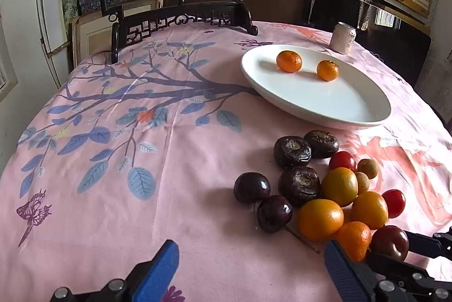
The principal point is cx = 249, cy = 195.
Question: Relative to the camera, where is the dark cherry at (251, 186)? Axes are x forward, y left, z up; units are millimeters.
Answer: (178, -1, -3)

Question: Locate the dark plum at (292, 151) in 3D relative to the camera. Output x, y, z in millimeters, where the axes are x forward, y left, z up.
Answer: (211, -42, 32)

